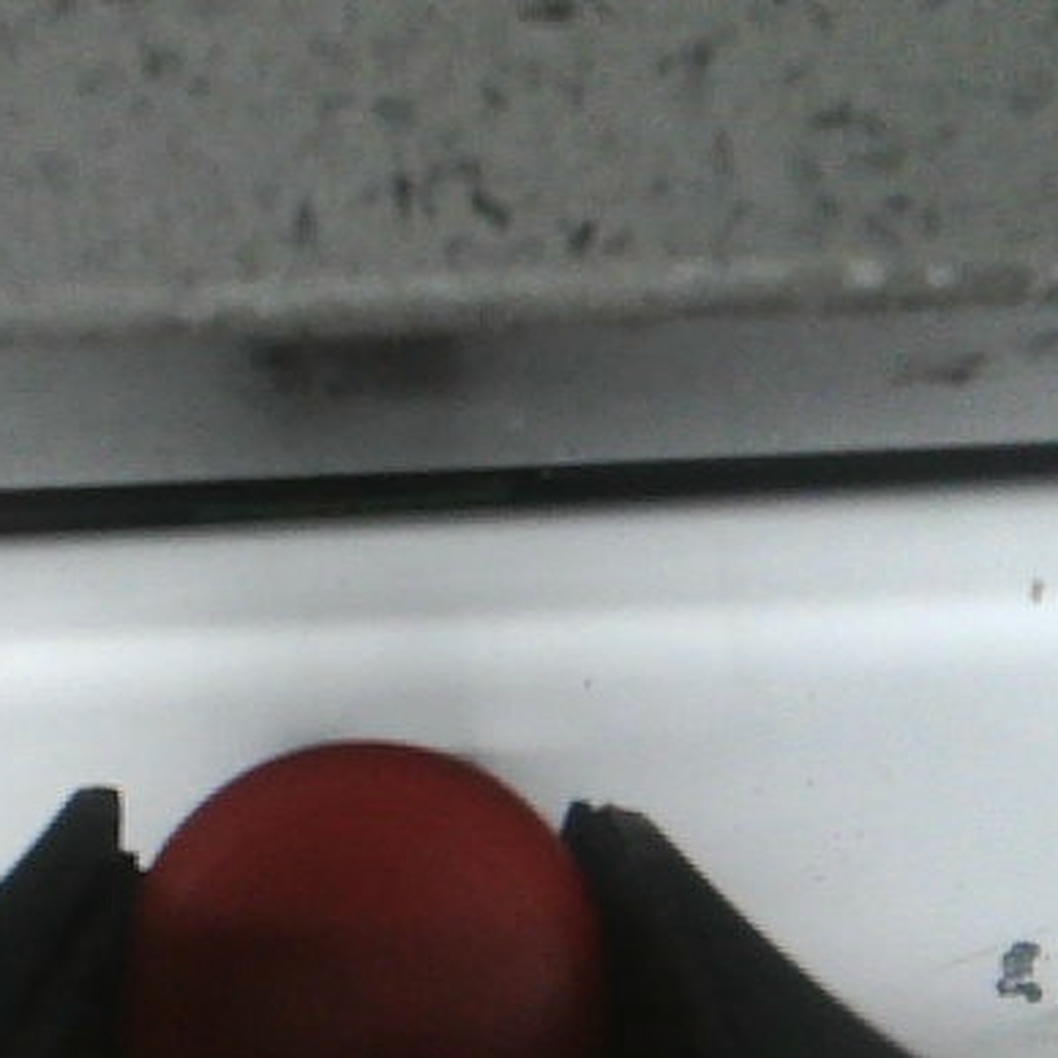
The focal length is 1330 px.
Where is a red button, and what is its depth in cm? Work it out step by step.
Position in the image: (366, 969)
Endpoints: (126, 1004), (600, 1025)
Apparent size = sqrt((600 - 126)^2 + (1025 - 1004)^2) = 474 px
Real size: about 3.5 cm
Distance from the camera = focal length * real size / apparent size = 1330 * 3.5 / 474 = 9.8 cm
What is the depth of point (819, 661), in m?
0.181
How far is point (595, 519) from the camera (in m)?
0.185
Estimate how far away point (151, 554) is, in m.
0.184
